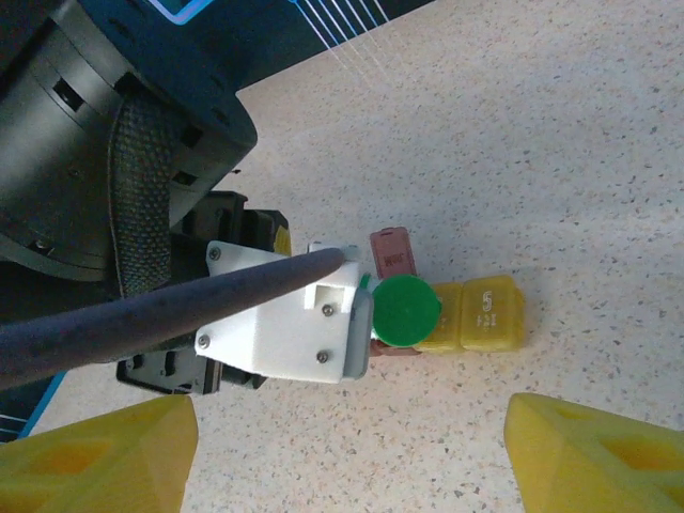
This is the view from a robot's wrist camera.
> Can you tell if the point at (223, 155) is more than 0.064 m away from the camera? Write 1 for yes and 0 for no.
1
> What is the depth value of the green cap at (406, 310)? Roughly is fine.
0.23 m
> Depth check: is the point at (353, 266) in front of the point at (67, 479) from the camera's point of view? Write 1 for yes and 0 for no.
0
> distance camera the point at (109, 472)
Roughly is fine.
0.06 m
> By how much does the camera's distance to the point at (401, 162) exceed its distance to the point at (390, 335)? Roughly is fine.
0.14 m
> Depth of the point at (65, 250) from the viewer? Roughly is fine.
0.11 m
